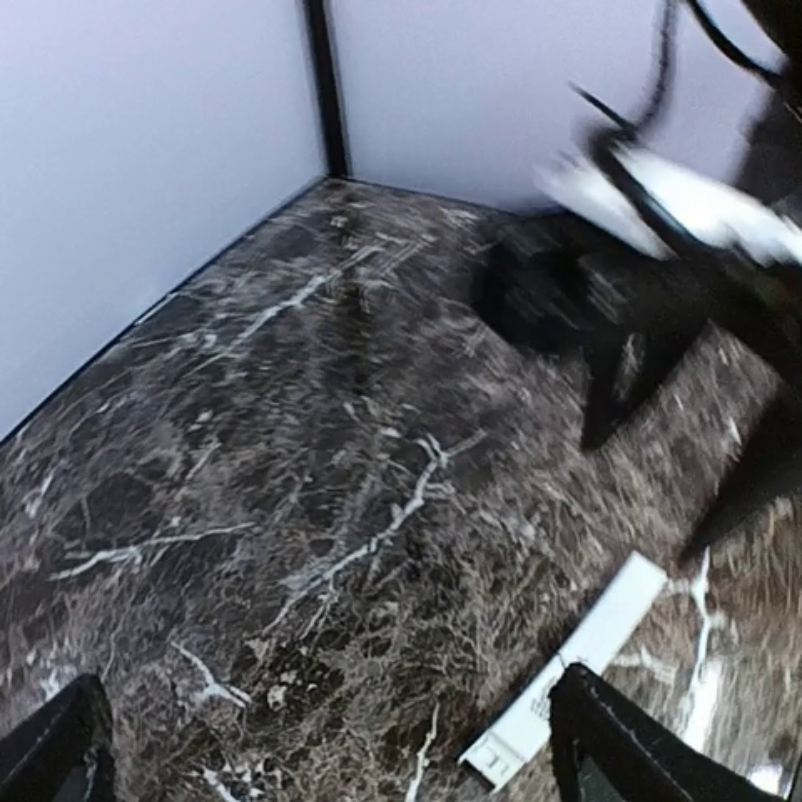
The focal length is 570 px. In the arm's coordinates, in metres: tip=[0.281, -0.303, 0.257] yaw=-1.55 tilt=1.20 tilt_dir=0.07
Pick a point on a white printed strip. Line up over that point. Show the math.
White printed strip: pixel (513, 739)
Going straight down, the gripper lands: below the picture
Error right in the picture ≈ 0.073 m
Error up in the picture ≈ 0.028 m
Picture right, in the arm's axes = (cos(yaw), sin(yaw)) = (cos(-1.55), sin(-1.55)) = (0.021, -1.000)
Picture up, in the arm's axes = (-sin(yaw), cos(yaw)) = (1.000, 0.021)
Move = error right * picture right + error up * picture up = 0.073 * (0.021, -1.000) + 0.028 * (1.000, 0.021) = (0.030, -0.072) m
Goal = tip + move = (0.281, -0.303) + (0.030, -0.072) = (0.311, -0.375) m
Length of the move = sqrt(0.030^2 + (-0.072)^2) = 0.078 m
Lined up to begin with (within 0.02 m)? 0.078 >= 0.02, so no
